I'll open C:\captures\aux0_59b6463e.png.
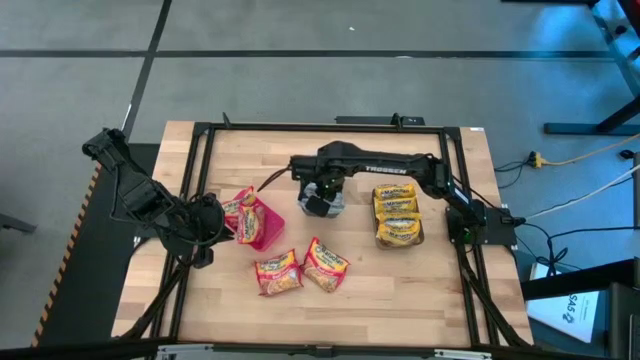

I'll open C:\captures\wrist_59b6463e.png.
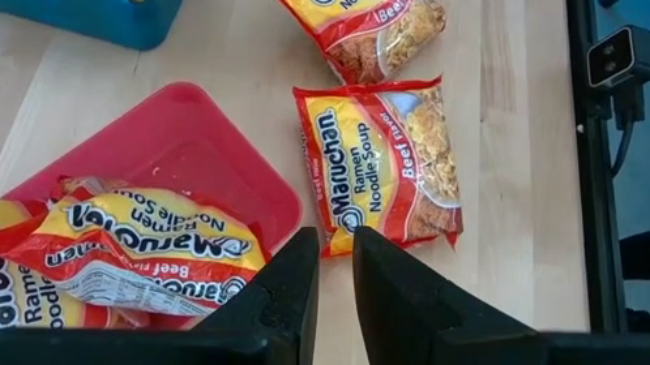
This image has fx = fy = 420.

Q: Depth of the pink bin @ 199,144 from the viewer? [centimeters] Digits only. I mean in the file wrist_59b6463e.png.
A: 32.7
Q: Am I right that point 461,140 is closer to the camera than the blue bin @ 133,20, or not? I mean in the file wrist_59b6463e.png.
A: no
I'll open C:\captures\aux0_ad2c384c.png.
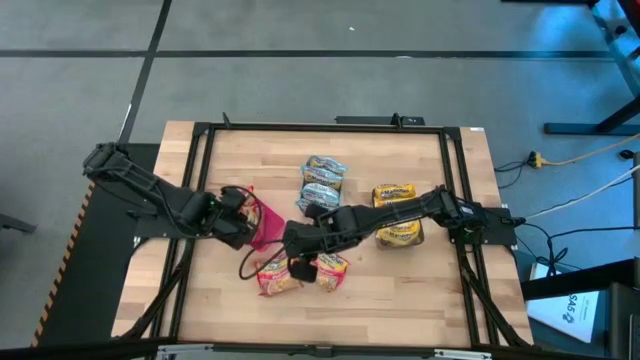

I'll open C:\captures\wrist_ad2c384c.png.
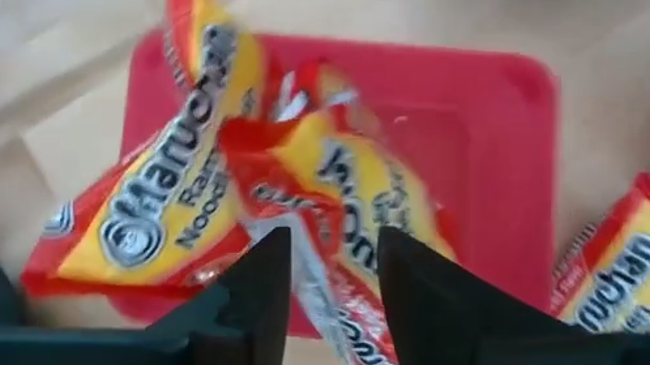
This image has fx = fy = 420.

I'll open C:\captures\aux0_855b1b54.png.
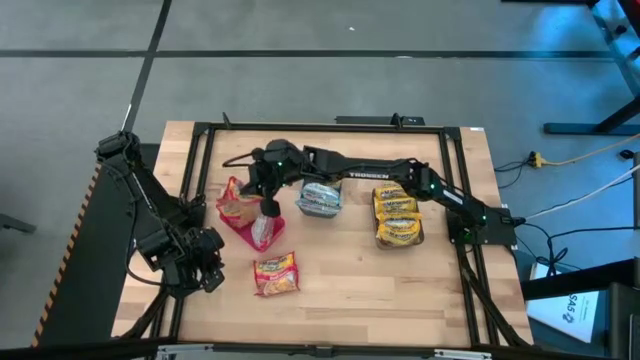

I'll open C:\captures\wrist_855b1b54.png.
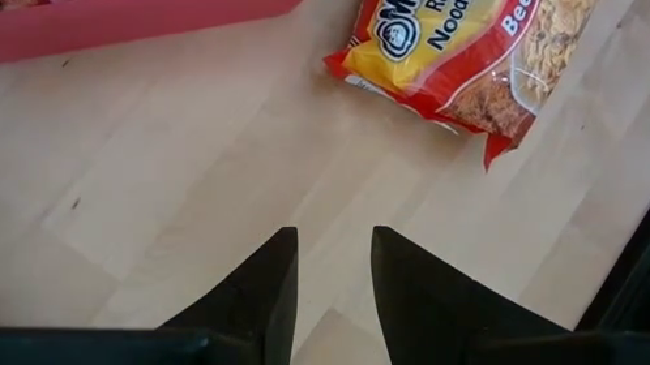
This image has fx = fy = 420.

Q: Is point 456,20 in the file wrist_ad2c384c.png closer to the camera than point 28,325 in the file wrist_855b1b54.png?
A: no
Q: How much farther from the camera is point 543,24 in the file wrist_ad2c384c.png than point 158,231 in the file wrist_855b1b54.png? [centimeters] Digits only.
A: 6.0
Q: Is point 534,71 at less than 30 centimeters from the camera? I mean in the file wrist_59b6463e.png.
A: no
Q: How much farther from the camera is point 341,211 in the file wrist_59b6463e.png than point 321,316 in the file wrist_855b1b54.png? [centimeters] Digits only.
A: 7.7
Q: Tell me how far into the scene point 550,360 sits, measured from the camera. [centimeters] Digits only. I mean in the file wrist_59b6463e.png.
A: 3.8
